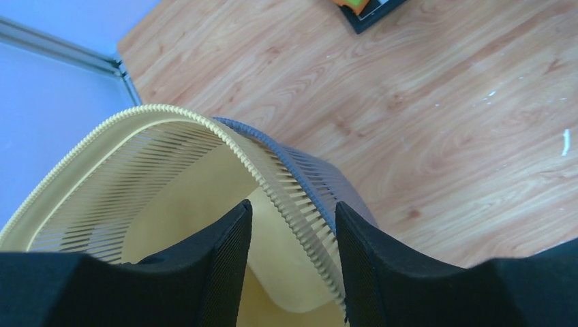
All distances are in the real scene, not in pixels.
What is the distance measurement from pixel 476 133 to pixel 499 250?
6.41 inches

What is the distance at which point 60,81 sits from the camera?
53.8 centimetres

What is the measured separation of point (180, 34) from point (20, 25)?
0.257 meters

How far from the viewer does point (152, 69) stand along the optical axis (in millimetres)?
596

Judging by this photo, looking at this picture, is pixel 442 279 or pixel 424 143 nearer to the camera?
pixel 442 279

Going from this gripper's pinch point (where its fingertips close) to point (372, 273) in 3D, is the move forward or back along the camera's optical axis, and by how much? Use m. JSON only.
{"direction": "back", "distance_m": 0.074}

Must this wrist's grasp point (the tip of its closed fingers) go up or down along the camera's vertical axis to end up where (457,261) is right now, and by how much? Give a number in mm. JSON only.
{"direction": "down", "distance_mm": 117}

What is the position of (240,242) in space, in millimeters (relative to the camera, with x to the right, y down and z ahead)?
(-21, 30, 115)

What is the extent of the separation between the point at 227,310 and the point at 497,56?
0.472 m

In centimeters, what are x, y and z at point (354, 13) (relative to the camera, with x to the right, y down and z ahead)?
(9.2, -23.1, 44.2)

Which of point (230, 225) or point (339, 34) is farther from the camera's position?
point (339, 34)

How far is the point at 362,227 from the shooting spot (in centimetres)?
10.3

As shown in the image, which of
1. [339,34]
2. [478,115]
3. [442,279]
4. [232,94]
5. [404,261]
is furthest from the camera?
[232,94]

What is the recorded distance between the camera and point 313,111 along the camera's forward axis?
48.6 cm

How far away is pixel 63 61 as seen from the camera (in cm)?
56.7

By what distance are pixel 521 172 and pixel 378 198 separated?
0.623ft

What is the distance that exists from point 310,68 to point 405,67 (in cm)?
14.8

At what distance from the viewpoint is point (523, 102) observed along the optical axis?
389 mm

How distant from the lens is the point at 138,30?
1.997 feet

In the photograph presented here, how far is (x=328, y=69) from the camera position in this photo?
1.566 ft

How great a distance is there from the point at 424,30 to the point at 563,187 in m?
0.281

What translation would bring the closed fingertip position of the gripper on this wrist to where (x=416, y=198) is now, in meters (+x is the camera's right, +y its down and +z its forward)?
(0.182, 0.029, 0.284)

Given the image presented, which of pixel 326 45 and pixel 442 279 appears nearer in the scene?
pixel 442 279

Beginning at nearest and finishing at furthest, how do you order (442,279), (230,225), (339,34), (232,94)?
(442,279) < (230,225) < (339,34) < (232,94)

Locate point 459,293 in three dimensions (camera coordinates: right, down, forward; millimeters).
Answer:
(24, 18, 42)

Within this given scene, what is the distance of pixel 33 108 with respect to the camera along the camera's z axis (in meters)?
0.468

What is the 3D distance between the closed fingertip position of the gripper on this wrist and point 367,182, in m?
0.329
